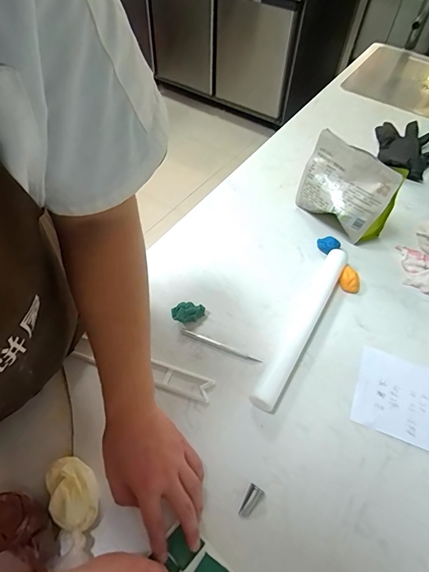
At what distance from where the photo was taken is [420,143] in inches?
36.97

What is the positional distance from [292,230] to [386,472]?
45.8 cm

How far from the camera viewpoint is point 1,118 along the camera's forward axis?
0.593 ft

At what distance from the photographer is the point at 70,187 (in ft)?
0.835

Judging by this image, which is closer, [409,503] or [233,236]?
[409,503]

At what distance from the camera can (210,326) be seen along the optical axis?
23.21 inches

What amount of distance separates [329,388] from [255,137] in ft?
7.812

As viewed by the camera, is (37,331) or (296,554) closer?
(37,331)

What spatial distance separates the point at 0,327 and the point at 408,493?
510mm

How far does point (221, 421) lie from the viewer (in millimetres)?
495

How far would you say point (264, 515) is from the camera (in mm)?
431

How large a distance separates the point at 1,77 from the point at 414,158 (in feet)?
3.080

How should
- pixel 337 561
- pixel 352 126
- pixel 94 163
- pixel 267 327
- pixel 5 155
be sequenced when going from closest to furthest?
1. pixel 5 155
2. pixel 94 163
3. pixel 337 561
4. pixel 267 327
5. pixel 352 126

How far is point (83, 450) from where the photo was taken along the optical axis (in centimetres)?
47.4

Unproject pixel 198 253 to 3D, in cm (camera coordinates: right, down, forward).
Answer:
(-3.1, -6.3, 67.4)

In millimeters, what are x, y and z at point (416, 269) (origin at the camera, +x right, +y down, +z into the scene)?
(382, -31, 664)

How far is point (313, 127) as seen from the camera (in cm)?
102.9

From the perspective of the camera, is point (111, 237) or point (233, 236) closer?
point (111, 237)

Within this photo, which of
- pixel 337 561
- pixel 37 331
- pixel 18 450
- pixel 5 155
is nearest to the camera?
pixel 5 155

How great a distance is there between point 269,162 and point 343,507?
717mm

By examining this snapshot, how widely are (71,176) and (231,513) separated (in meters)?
0.417

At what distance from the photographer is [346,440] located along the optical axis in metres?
0.486

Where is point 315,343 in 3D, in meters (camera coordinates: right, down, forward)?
(0.166, 0.094, 0.578)
